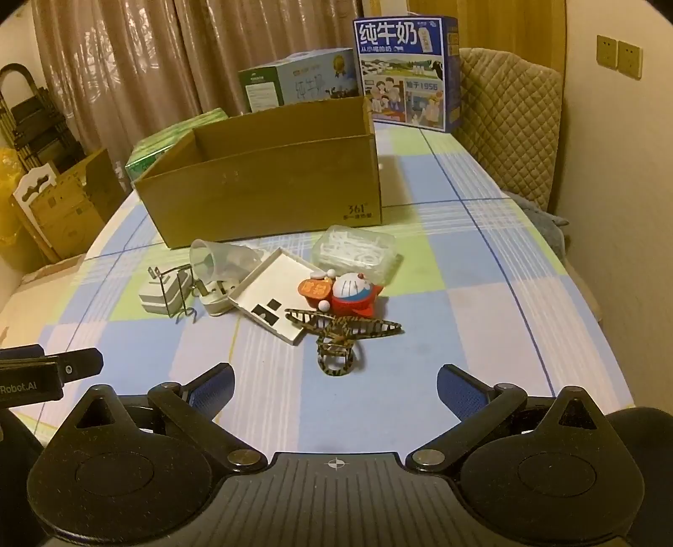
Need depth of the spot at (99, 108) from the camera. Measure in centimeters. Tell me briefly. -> 120.7 centimetres.
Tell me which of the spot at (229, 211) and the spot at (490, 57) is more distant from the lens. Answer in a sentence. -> The spot at (490, 57) is further away.
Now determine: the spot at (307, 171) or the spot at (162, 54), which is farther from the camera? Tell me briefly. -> Farther: the spot at (162, 54)
